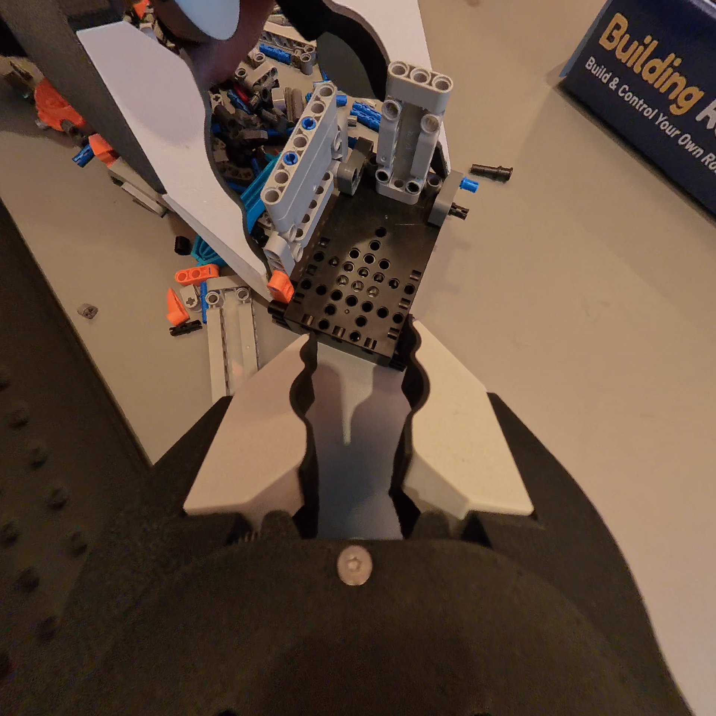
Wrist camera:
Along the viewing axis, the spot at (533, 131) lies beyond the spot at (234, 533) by 5 inches.
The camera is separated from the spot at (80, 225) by 7 inches.
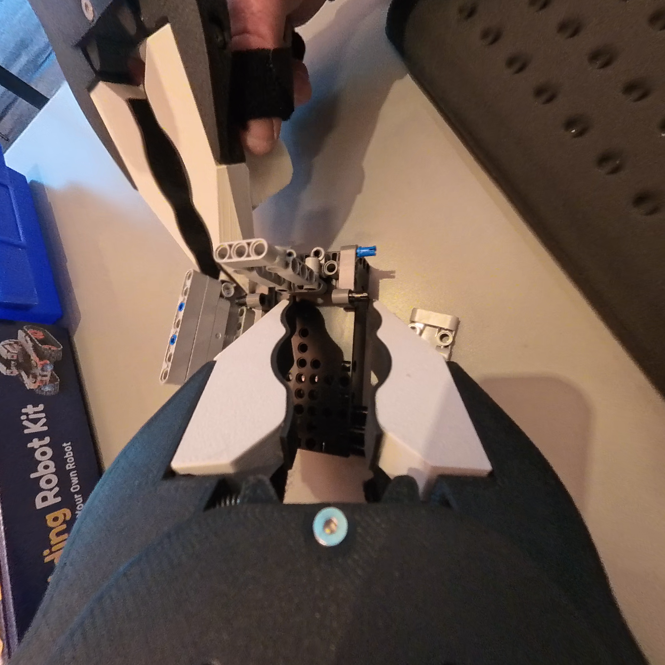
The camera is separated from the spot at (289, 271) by 4 inches.
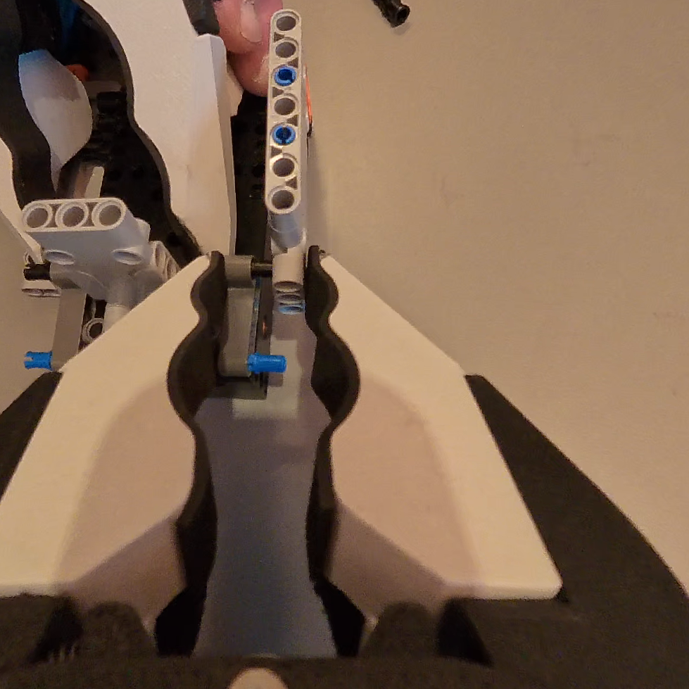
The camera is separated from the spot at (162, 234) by 6 inches.
